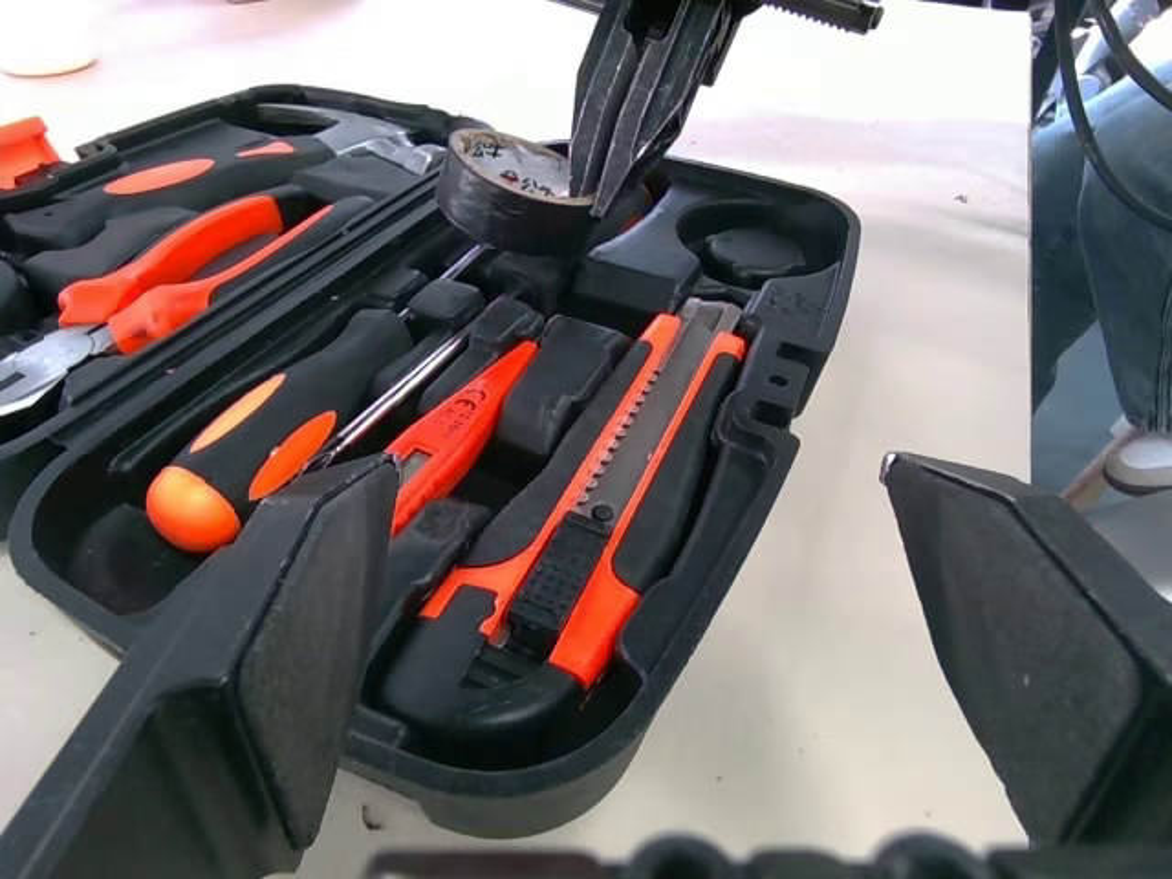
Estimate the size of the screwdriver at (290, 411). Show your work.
True span ≈ 8.4 cm
Edge pixels: (163, 538), (390, 312)
Span in pixels = √((390 - 163)² + (538 - 312)²) = 320 px
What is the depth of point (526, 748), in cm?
12.6
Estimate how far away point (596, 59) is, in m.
0.210
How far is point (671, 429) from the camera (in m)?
0.179
